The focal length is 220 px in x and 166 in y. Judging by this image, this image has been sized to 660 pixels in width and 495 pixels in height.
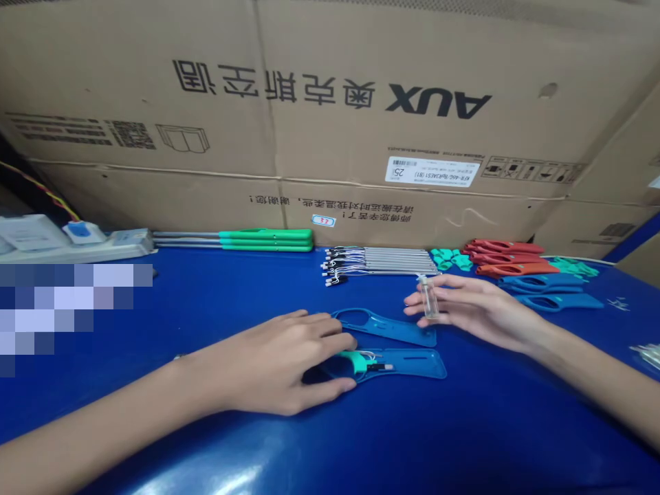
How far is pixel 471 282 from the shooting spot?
22.5cm

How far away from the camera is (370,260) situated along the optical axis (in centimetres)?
40.1

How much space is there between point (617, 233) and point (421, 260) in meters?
0.460

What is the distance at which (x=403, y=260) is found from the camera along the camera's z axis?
403mm

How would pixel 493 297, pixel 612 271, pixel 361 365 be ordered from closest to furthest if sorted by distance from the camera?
1. pixel 493 297
2. pixel 361 365
3. pixel 612 271

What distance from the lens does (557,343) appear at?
166 millimetres

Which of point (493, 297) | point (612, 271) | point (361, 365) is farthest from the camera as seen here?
point (612, 271)

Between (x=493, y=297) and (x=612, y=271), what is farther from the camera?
(x=612, y=271)

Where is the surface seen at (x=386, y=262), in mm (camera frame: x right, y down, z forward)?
(109, 37, 397)

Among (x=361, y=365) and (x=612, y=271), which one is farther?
(x=612, y=271)

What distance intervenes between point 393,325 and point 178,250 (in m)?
0.403

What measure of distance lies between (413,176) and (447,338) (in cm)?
31.0

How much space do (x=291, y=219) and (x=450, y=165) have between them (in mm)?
296

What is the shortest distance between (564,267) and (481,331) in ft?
1.238

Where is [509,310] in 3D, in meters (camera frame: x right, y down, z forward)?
(0.162, 0.075, 0.175)

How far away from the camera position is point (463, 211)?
37.4 centimetres

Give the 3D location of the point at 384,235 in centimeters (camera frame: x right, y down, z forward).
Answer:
(11.3, -3.1, 43.3)

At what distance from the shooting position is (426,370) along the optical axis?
8.52 inches

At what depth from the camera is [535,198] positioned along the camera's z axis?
1.113 feet

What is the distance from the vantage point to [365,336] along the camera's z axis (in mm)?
257

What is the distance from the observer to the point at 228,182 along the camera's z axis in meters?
0.388

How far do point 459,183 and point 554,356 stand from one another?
1.042 ft
